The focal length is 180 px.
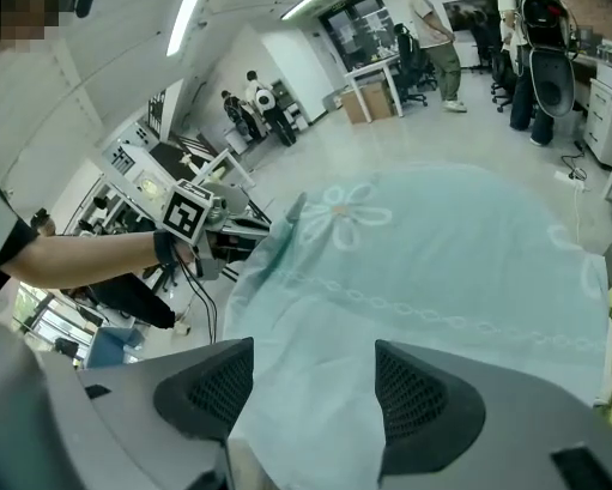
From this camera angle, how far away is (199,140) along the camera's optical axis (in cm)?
477.7

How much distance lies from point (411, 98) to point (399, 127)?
2.732 ft

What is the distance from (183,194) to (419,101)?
3116 millimetres

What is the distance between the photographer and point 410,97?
6.467 feet

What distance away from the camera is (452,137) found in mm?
1235

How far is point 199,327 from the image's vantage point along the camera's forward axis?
4.909 ft

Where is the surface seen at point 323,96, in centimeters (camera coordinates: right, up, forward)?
(41.7, 375.1, 385.3)

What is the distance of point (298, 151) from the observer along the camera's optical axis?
2.923 meters

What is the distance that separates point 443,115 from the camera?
1.520m

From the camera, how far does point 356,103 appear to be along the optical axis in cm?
219.6

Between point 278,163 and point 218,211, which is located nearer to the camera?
point 218,211

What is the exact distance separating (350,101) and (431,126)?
129.5 cm

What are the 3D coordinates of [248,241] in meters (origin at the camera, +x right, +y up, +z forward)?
(-0.097, 0.006, 0.299)

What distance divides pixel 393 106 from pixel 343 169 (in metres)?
1.437

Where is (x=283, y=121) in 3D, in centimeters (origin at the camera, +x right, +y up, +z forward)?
(-46.4, 244.7, 321.8)

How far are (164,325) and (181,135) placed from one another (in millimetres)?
6866

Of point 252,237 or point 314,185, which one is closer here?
point 252,237

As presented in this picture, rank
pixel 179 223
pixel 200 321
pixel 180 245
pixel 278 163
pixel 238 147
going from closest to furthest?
pixel 179 223, pixel 180 245, pixel 200 321, pixel 278 163, pixel 238 147

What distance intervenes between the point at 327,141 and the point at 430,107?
1.544 m

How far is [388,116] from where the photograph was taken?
2086 mm

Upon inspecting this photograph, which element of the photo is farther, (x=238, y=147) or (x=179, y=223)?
(x=238, y=147)

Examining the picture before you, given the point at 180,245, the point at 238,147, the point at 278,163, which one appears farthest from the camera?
the point at 238,147

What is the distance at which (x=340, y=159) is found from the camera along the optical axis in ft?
6.368
